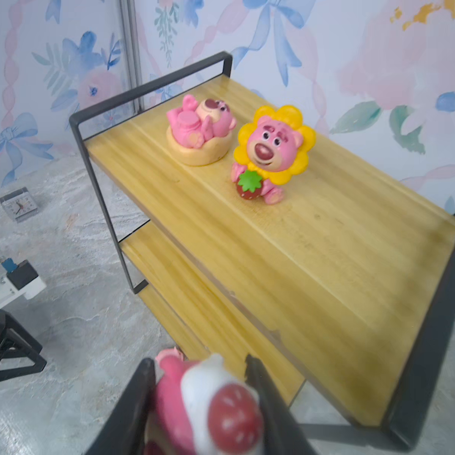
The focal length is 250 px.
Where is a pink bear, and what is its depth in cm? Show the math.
Location: (203, 120)
Opposite edges: (171, 131), (227, 105)
Span in the image = √((227 - 171)² + (131 - 105)²) = 62 px
Physical span ≈ 5.4 cm
Depth = focal length · physical span / span in the image = 250 · 5.4 / 62 = 21.8 cm
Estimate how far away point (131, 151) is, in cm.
23.6
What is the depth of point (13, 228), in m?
0.575
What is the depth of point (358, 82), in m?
0.438
